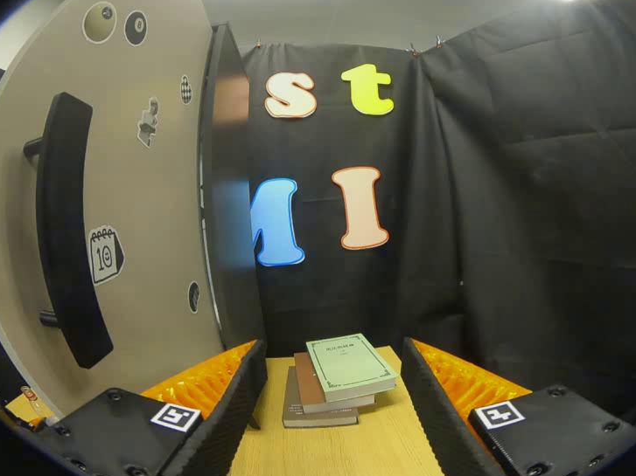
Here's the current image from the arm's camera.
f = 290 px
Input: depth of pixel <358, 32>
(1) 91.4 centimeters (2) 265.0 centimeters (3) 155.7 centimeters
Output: (1) 91.4 centimeters
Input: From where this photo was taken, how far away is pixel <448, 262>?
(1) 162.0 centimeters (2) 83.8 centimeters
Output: (2) 83.8 centimeters
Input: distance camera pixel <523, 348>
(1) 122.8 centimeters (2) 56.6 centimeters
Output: (2) 56.6 centimeters
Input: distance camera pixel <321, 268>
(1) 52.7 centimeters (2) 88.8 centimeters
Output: (2) 88.8 centimeters
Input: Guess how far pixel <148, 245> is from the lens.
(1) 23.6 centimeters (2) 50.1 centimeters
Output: (1) 23.6 centimeters
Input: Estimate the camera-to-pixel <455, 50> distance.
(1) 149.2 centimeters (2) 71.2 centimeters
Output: (2) 71.2 centimeters
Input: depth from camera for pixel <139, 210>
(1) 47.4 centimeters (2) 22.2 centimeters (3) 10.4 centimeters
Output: (2) 22.2 centimeters
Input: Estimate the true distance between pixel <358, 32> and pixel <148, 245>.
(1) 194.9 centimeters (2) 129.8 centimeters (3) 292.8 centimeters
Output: (2) 129.8 centimeters
